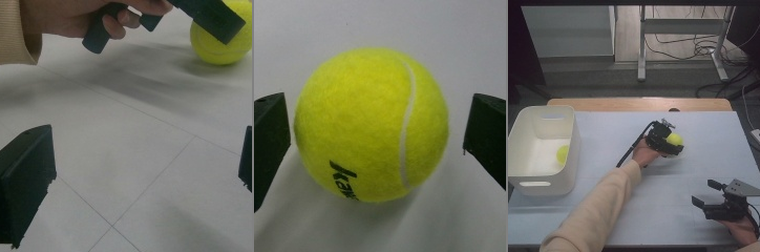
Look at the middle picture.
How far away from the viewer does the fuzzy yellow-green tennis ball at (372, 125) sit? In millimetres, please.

71 millimetres

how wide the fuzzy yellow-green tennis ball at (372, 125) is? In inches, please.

2.1 inches

